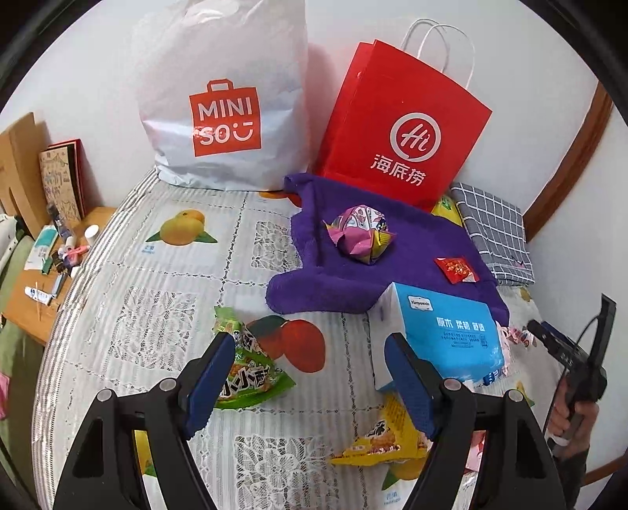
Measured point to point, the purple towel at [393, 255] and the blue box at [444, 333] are 0.165 m apart.
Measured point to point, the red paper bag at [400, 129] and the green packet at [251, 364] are 0.348 m apart.
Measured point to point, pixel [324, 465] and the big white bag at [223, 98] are 0.382 m apart.
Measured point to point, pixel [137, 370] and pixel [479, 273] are 0.489 m apart.
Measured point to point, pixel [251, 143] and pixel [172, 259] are 0.171 m apart.
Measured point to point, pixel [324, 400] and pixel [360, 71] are 0.375 m apart.
